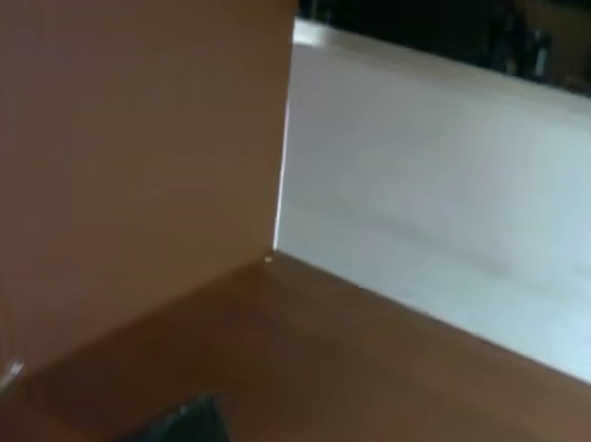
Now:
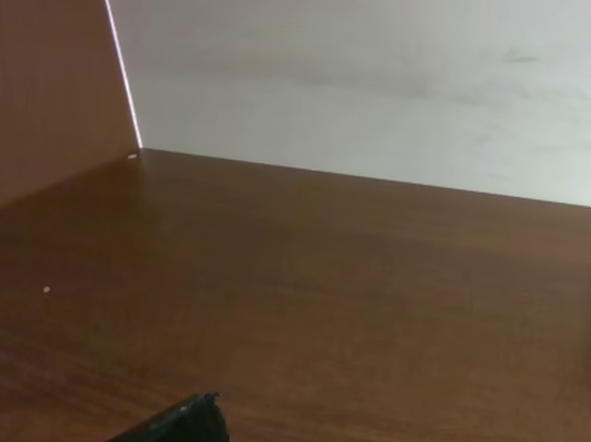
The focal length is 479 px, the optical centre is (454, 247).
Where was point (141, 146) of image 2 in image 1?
[275, 248]
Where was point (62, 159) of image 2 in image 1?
[223, 261]
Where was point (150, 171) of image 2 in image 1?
[275, 276]
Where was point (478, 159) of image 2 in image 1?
[537, 333]
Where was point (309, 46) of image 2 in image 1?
[423, 217]
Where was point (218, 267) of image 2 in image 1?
[319, 400]
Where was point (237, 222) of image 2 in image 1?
[337, 352]
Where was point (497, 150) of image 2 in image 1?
[554, 331]
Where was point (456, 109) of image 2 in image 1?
[528, 292]
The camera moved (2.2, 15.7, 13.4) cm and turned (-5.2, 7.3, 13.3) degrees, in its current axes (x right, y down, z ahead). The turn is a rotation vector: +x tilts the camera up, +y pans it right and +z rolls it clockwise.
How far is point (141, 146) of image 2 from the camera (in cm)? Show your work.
In image 1: (275, 248)
Lens distortion: small
Without the rotation = (275, 248) rotated by (5.2, -7.3, -13.3) degrees = (202, 255)
Shift in y = 255 - 146 = 109 px
Pixels from centre = 255 - 247 = 8 px
Depth = (focal length * move down - pixels from centre * move ahead) / shift = (479 * 15.7 - 8 * 13.4) / 109 = (7520.3 - 107.2) / 109 = 7413.1 / 109 = 68.0 cm
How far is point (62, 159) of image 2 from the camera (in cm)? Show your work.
In image 1: (223, 261)
Lens distortion: too large to triangulate
Depth by eye: about 56.7 cm
